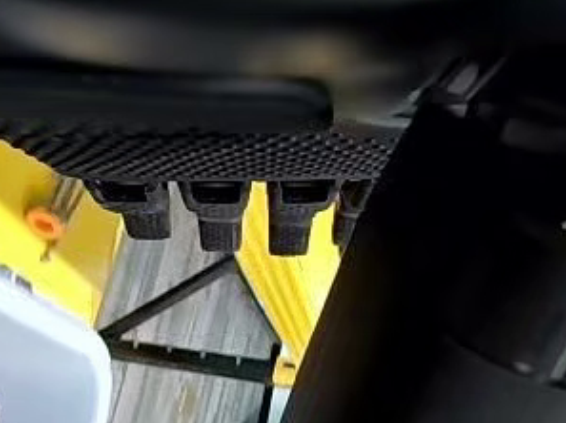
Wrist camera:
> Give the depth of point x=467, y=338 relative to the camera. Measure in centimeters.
6.4 cm
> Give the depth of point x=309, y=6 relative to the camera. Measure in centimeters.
5.2 cm
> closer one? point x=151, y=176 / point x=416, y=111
point x=416, y=111
